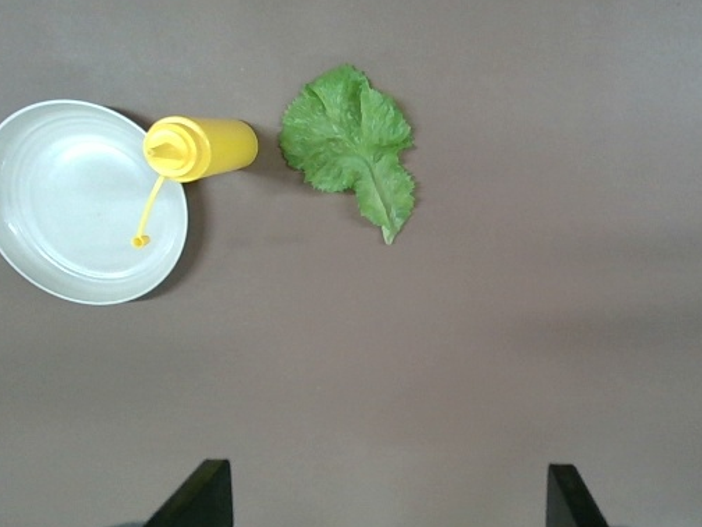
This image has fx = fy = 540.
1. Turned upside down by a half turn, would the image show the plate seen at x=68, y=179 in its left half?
no
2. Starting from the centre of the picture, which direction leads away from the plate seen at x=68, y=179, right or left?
right
